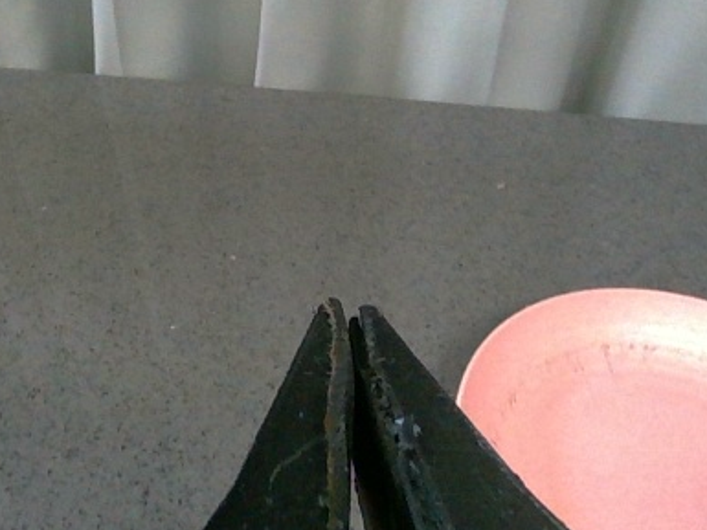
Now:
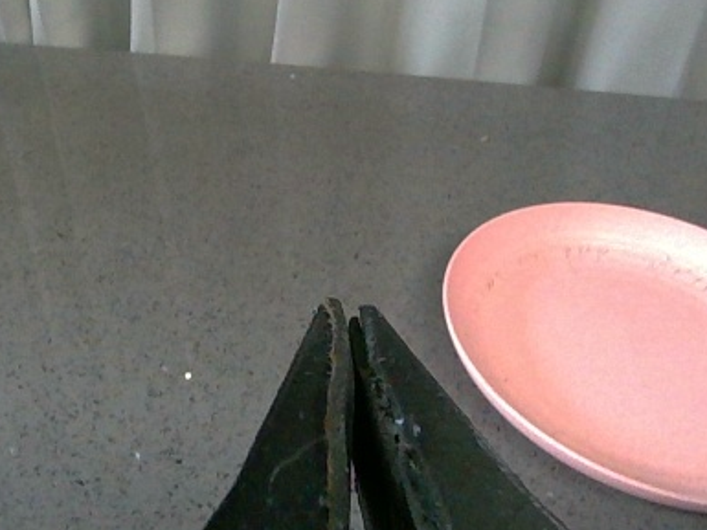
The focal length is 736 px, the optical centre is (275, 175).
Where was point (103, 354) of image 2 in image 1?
[28, 509]
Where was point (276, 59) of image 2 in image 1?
[260, 82]
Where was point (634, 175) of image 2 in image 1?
[679, 232]
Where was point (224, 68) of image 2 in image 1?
[202, 93]
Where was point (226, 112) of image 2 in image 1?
[201, 152]
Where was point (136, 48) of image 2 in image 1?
[101, 70]
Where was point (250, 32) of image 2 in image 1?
[230, 51]
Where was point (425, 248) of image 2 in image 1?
[431, 342]
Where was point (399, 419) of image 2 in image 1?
on the gripper
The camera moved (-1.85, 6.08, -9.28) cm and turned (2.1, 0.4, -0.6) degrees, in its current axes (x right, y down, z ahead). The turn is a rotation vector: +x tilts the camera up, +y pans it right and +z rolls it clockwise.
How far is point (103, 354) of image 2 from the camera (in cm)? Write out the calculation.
In image 1: (28, 509)
Lens distortion: small
With the camera's turn undone = (28, 509) rotated by (-2.1, -0.4, 0.6) degrees = (14, 540)
Disparity in y = 540 - 354 = 186 px
Pixels from centre = 540 - 175 = 365 px
Depth = (focal length * move down - pixels from centre * move ahead) / disparity = (736 * 6.08 - 365 * (-9.28)) / 186 = (4474.88 - (-3387.2)) / 186 = 7862.08 / 186 = 42.3 cm
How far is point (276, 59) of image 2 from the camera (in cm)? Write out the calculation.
In image 1: (260, 82)
Lens distortion: small
With the camera's turn undone = (260, 82) rotated by (-2.1, -0.4, 0.6) degrees = (256, 109)
Disparity in y = 109 - 59 = 50 px
Pixels from centre = 109 - 175 = -66 px
Depth = (focal length * move down - pixels from centre * move ahead) / disparity = (736 * 6.08 - (-66) * (-9.28)) / 50 = (4474.88 - 612.48) / 50 = 3862.4 / 50 = 77.2 cm
